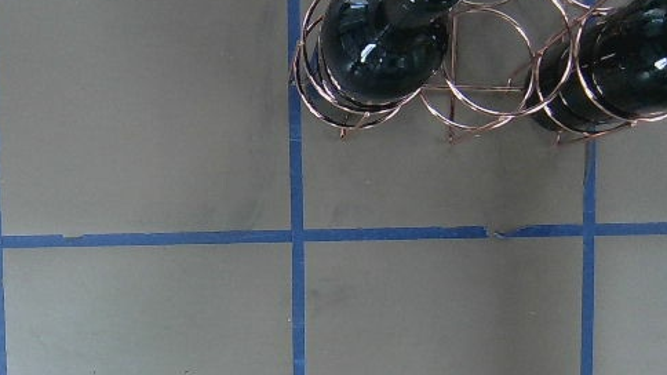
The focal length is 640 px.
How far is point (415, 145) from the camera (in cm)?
51.3
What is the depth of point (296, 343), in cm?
52.4
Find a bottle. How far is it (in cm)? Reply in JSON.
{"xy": [635, 50], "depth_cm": 35.8}
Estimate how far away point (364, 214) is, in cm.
51.7
